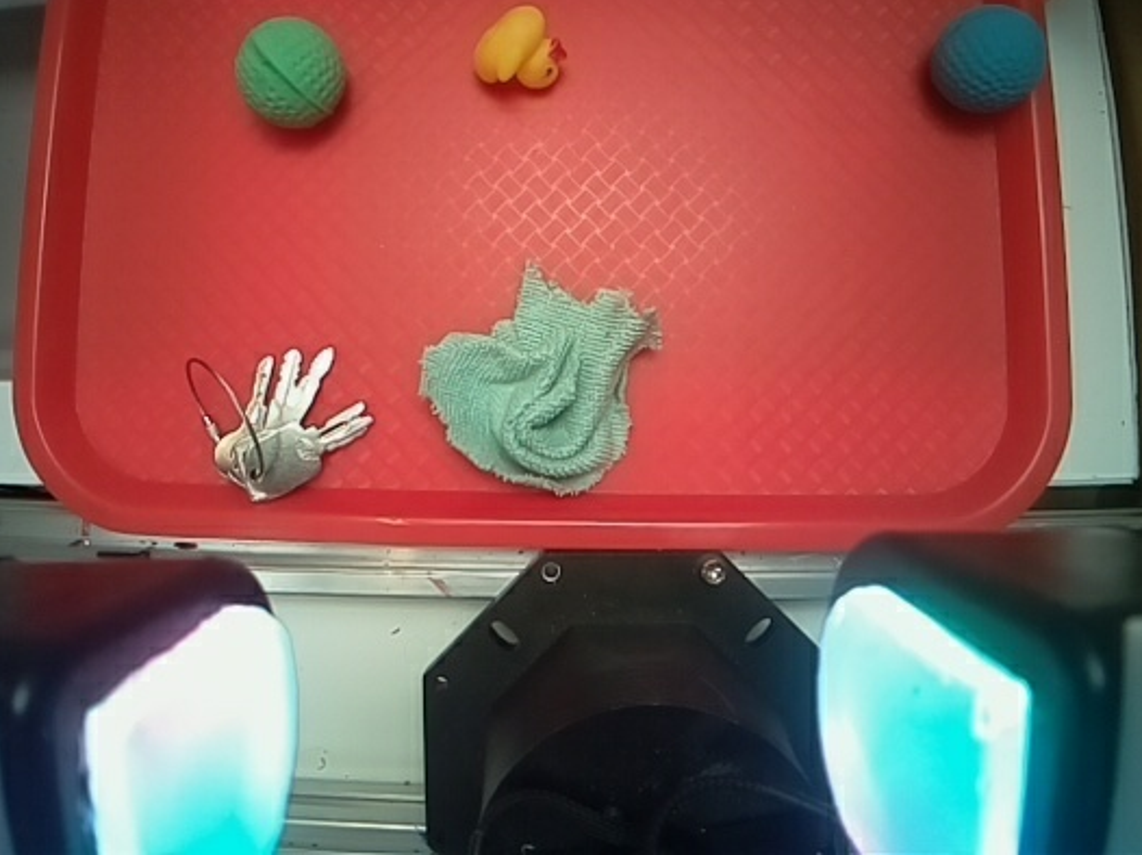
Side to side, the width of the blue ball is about 4.2 centimeters.
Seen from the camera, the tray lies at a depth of 28.1 centimeters.
